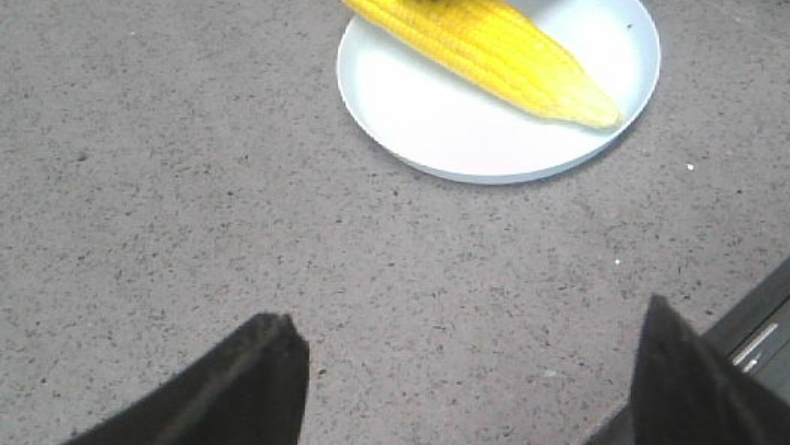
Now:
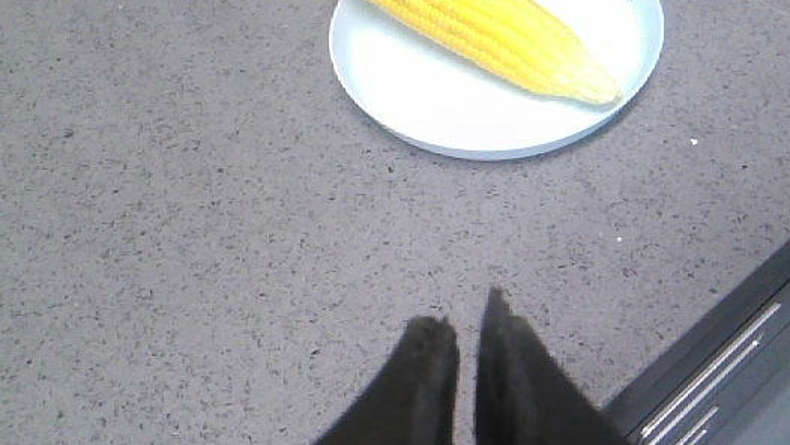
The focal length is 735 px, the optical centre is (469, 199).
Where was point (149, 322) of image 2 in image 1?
[160, 342]
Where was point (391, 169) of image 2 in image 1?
[396, 192]
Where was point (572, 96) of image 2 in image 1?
[574, 119]
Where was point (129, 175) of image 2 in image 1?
[142, 197]
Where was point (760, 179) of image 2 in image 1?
[755, 204]
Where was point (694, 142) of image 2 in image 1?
[690, 167]
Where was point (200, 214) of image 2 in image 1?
[210, 236]
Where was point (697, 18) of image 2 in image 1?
[693, 46]
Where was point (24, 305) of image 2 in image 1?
[39, 325]
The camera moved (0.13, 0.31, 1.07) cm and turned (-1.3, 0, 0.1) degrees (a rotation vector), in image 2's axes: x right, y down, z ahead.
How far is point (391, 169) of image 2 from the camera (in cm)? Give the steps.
In image 1: (396, 192)
Lens distortion: small
Corrected for the turn = (396, 192) rotated by (1.3, 0, -0.1) degrees = (396, 175)
Parallax in y = 175 − 169 = 6 px, too small to triangulate
Estimated depth ≈ 37.7 cm
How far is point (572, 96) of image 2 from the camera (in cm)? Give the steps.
In image 1: (574, 119)
Lens distortion: small
Corrected for the turn = (574, 119) rotated by (1.3, 0, -0.1) degrees = (574, 102)
Parallax in y = 102 − 96 = 6 px, too small to triangulate
Estimated depth ≈ 37.7 cm
